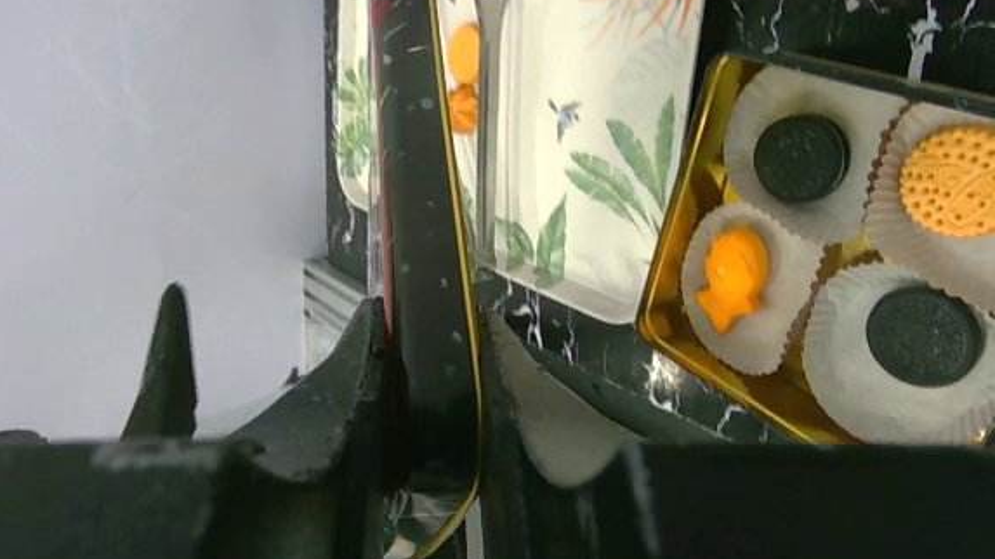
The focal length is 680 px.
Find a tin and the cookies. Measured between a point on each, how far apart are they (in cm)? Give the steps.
Tin: at (679, 223), depth ≈ 38.8 cm
Cookies: at (799, 158), depth ≈ 34.3 cm
Difference across the image ≈ 5.6 cm
Depth difference = 38.8 - 34.3 = 4.5 cm
Total distance = sqrt(difference across the image^2 + depth difference^2) = sqrt(5.6^2 + 4.5^2) = 7.2 cm
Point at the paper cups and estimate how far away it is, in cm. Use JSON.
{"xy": [836, 356], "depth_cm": 34.1}
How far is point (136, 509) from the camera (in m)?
0.032
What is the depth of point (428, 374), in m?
0.108
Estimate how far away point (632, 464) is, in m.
0.033
